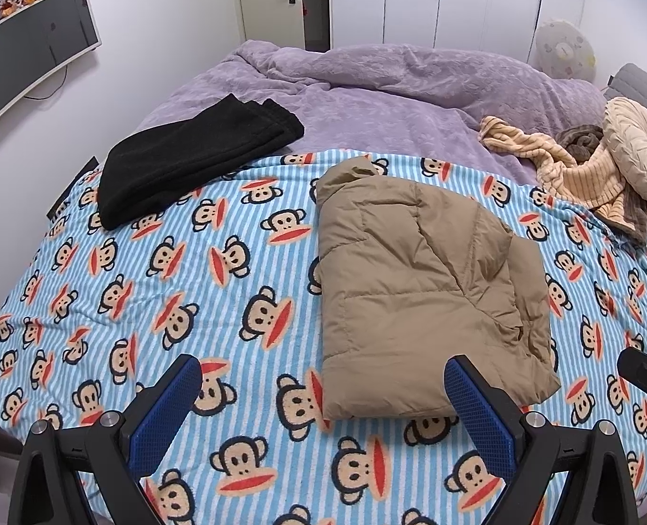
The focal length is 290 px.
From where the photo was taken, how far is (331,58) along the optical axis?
0.806 meters

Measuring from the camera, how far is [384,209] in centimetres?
35.3

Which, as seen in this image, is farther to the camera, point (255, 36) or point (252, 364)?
point (255, 36)

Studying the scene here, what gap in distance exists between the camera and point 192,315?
1.275ft

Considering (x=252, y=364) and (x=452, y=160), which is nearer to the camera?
(x=252, y=364)

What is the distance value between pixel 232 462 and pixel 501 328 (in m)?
0.349

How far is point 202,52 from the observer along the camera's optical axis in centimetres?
174.3

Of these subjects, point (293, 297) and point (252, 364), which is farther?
point (293, 297)

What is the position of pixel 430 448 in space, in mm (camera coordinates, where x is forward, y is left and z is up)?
(280, -129, -221)

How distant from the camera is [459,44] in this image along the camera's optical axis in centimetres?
153.3

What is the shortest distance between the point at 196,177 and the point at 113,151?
0.314 metres

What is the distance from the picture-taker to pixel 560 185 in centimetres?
53.7

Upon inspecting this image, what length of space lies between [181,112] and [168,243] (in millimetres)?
543

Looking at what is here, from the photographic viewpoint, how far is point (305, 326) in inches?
15.13

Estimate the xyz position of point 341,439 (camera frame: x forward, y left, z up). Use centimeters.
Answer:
(29.6, -2.2, -20.6)

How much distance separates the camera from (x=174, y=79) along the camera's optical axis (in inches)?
61.25

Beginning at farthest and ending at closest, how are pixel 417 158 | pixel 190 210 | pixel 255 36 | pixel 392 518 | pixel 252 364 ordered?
pixel 255 36 → pixel 417 158 → pixel 190 210 → pixel 252 364 → pixel 392 518

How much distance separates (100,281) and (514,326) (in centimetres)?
63.8

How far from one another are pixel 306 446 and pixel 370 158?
532mm

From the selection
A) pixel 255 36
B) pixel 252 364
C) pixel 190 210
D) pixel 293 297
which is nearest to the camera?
pixel 252 364

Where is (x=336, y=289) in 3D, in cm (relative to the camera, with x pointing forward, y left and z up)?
(32.3, -1.4, -2.9)

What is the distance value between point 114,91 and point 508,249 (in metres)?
1.874

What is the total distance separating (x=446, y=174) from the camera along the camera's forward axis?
0.567 meters
